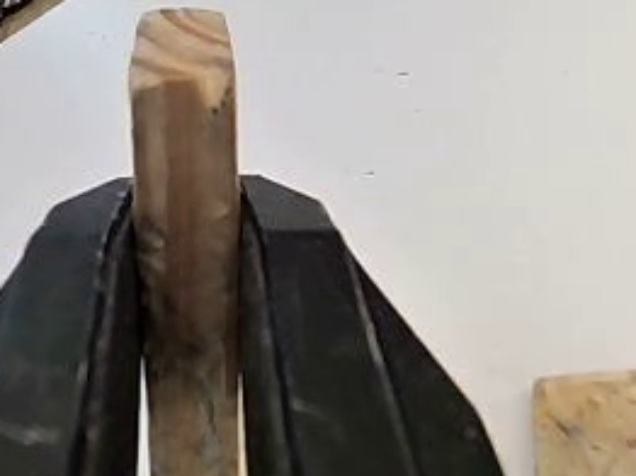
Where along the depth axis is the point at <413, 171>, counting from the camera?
approx. 0.242 m

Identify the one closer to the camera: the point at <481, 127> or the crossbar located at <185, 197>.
the crossbar located at <185, 197>

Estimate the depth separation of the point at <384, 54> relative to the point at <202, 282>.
approx. 0.194 m

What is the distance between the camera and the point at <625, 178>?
approx. 0.208 m

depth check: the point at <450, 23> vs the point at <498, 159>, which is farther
the point at <450, 23>

